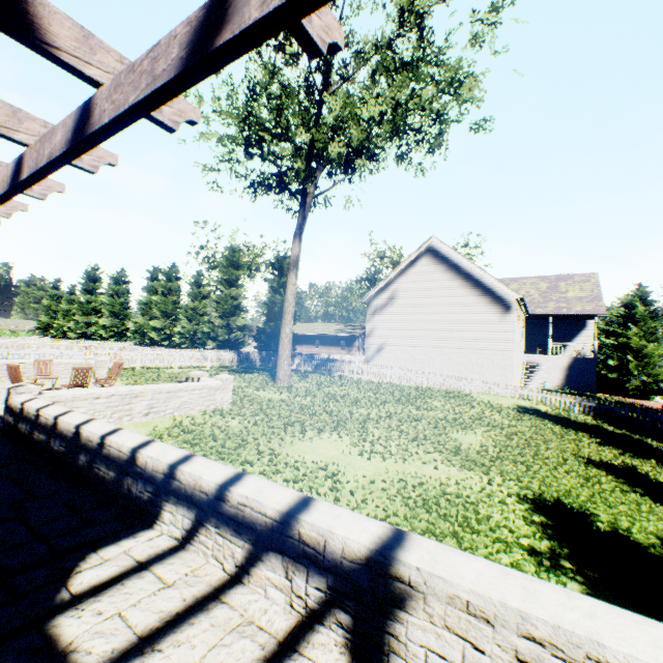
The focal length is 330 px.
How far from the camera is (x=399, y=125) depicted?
1997 cm

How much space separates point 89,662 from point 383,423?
898 cm

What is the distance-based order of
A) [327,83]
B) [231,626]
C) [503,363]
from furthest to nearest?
[503,363]
[327,83]
[231,626]

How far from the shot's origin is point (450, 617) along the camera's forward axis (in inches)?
78.1

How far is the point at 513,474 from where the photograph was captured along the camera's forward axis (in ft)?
23.8

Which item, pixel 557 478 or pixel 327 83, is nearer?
pixel 557 478

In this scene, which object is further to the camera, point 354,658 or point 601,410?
point 601,410

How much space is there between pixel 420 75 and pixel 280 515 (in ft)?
74.9

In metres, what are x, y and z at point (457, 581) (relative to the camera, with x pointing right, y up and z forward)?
(0.74, -1.48, 1.96)

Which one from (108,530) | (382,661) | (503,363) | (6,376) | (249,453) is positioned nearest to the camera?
(382,661)

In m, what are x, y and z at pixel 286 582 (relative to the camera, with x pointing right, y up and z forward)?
(-0.36, -2.01, 2.65)

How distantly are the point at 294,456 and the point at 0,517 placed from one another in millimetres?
4368

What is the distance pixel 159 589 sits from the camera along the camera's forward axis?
9.10 ft

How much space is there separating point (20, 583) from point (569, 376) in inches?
1284

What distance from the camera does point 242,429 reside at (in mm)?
8359

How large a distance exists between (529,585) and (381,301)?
2400 centimetres

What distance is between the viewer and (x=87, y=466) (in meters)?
4.63

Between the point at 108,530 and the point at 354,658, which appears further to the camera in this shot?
the point at 108,530

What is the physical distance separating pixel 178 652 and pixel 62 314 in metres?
70.8

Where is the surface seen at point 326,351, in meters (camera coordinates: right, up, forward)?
(-0.78, -3.38, 55.50)

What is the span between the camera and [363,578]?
7.54 ft

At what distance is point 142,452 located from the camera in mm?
3859

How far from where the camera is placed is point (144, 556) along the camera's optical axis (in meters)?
3.18
